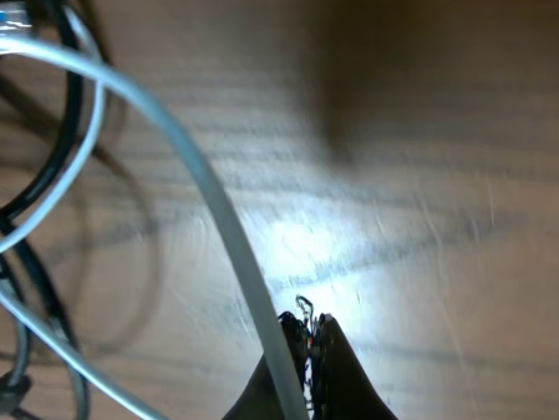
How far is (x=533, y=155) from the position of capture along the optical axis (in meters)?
0.120

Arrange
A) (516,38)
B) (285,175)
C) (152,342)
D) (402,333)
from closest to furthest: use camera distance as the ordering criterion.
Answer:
(516,38) < (285,175) < (402,333) < (152,342)

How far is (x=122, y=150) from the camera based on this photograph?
139mm

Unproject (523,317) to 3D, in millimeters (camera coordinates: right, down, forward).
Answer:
(91, 40, 145)

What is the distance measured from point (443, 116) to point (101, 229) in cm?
12.7

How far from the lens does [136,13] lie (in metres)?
0.120

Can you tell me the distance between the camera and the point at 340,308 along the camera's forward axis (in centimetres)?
15.4

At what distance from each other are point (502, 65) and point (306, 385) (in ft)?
0.334

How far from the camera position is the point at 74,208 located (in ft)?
0.499

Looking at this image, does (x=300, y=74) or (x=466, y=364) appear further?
(x=466, y=364)

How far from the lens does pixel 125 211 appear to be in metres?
0.149

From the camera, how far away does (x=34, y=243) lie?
162 millimetres

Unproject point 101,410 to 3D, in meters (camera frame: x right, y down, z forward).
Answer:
(-0.086, 0.097, 0.199)

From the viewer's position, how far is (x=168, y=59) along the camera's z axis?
12.4 centimetres

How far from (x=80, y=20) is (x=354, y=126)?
89 mm

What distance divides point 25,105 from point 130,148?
0.121 feet

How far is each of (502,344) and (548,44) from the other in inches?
4.25

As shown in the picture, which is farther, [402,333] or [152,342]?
[152,342]

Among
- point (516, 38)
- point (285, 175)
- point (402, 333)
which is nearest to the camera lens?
point (516, 38)

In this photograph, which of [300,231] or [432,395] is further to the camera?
[432,395]

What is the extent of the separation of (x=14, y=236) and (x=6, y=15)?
0.075 meters

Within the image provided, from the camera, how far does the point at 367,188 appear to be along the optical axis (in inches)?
5.21

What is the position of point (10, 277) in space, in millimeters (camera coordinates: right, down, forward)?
(-110, 28, 170)
